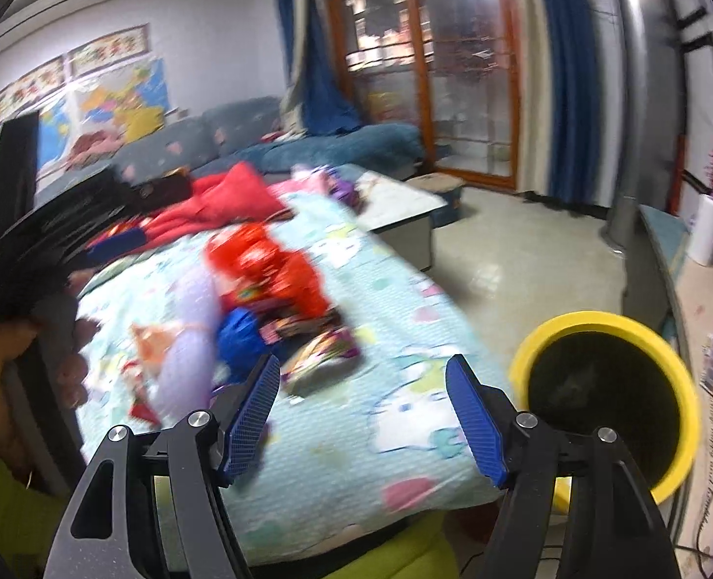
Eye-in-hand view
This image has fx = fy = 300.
Estimate the camera's range to the surface at [393, 421].
20.2 cm
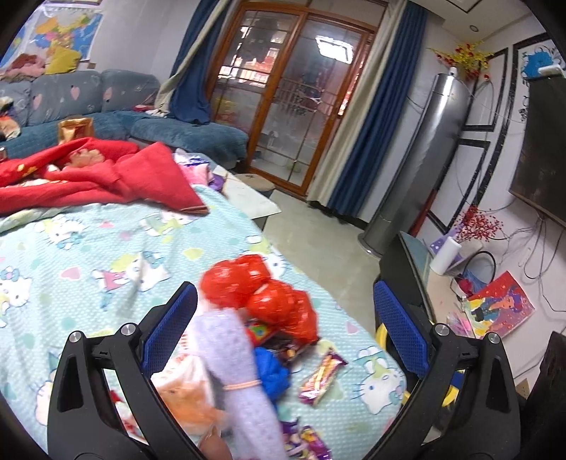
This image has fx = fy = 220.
Estimate the camera's range to the surface at [318, 213].
218.8 cm
